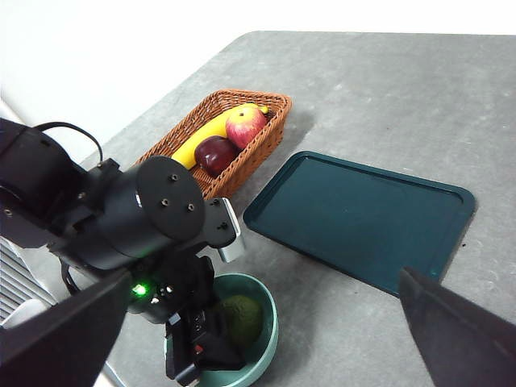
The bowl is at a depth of 376 millimetres.
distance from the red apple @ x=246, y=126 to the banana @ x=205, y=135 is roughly 85 millimetres
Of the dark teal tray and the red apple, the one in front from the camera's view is the dark teal tray.
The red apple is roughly 72 millimetres across.
